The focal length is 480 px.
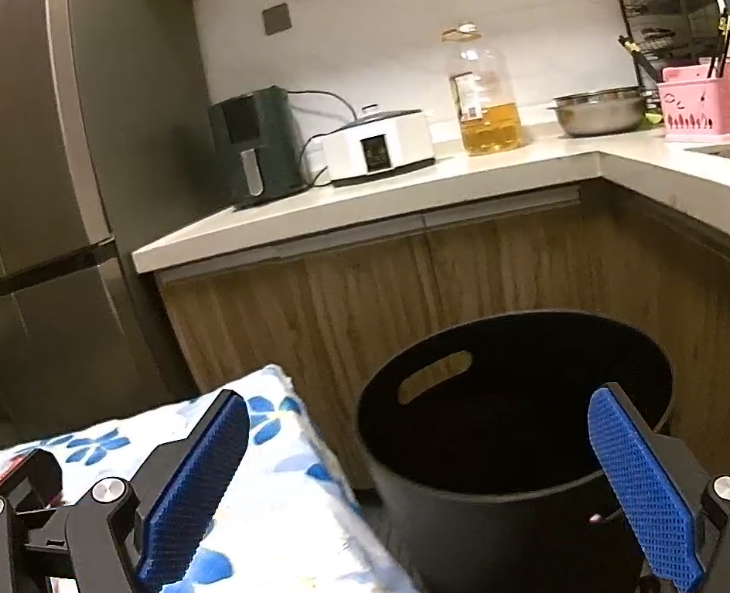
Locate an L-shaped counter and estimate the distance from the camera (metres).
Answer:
[501,179], 0.767 metres

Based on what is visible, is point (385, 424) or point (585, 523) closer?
point (585, 523)

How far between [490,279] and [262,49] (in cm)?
100.8

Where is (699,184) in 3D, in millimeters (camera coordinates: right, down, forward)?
(324, -107, 366)

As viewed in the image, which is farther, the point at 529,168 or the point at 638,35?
the point at 638,35

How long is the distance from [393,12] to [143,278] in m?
0.983

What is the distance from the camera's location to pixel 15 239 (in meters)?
0.870

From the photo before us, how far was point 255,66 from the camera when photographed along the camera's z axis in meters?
1.302

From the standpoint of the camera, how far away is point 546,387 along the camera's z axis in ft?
1.322

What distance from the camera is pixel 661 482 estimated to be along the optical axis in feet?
0.229

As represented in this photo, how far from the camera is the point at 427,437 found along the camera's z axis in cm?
40.3

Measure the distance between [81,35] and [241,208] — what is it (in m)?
0.619

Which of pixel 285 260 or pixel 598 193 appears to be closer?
pixel 598 193

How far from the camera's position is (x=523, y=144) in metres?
1.109

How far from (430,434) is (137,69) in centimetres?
110.4

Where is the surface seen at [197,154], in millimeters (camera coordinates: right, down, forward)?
(-493, -402, 1263)

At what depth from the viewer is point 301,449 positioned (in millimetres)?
431

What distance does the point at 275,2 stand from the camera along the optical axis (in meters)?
1.222
